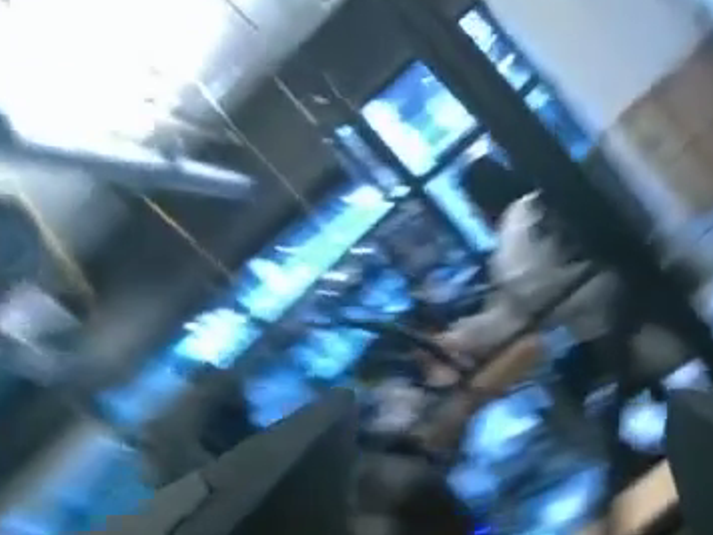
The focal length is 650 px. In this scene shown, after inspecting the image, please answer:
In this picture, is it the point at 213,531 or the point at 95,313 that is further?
the point at 95,313

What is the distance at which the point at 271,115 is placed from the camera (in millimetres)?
3973

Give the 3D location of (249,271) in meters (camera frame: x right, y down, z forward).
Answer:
(-0.607, 0.029, 3.962)

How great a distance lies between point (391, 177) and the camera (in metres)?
3.776

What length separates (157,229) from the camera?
406.6cm

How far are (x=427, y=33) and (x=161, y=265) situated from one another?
3720mm

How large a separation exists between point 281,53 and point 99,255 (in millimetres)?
1598

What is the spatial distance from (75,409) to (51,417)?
5.56 inches

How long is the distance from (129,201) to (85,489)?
1708mm

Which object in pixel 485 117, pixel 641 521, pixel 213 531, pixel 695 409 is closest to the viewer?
pixel 213 531

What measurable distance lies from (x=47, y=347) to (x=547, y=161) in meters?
4.056

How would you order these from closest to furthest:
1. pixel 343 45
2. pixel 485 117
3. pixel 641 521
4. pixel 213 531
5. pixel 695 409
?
pixel 213 531 < pixel 695 409 < pixel 485 117 < pixel 641 521 < pixel 343 45

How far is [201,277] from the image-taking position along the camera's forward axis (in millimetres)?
4004

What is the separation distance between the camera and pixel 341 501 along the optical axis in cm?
9.4

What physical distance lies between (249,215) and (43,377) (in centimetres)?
149.8

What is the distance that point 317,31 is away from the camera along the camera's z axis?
398.3 centimetres

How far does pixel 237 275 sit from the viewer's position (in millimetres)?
4002

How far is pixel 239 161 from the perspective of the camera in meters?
3.978

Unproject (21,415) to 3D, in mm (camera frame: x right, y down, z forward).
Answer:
(-1907, 865, 4036)

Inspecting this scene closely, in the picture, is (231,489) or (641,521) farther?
(641,521)

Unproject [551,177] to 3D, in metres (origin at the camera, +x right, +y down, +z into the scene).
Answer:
(0.160, -0.074, 0.517)

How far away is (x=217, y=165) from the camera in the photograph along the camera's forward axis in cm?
400.2
